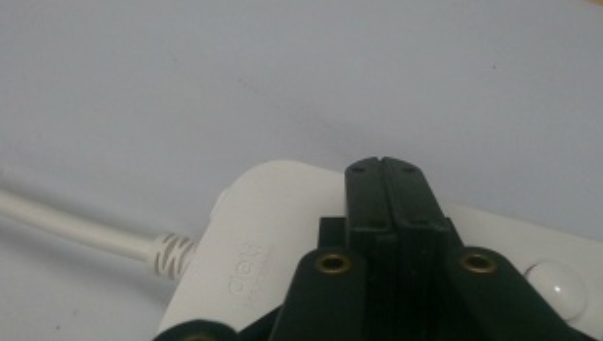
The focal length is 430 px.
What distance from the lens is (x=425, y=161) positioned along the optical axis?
154mm

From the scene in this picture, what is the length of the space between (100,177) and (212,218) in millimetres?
68

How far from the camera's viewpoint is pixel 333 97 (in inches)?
6.78

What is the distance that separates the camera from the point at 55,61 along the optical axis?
7.54 inches

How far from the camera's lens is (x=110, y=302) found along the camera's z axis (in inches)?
5.38

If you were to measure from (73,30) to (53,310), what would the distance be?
12.8 cm

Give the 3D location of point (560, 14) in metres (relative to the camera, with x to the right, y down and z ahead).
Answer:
(0.121, -0.072, 0.188)

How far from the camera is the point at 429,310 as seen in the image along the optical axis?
0.070 metres

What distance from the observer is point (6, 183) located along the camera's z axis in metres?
0.161

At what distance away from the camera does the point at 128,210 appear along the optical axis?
152 mm

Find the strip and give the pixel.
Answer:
(247, 236)

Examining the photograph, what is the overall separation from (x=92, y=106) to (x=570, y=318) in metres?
0.179

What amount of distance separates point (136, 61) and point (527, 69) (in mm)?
168

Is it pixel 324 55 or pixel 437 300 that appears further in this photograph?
pixel 324 55

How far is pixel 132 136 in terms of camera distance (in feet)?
0.553

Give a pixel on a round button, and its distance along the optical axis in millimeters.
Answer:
(556,287), 98 millimeters

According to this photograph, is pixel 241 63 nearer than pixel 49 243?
No

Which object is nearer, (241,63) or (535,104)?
(535,104)

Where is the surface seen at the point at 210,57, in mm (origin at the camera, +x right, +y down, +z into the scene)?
(-39, -49, 188)
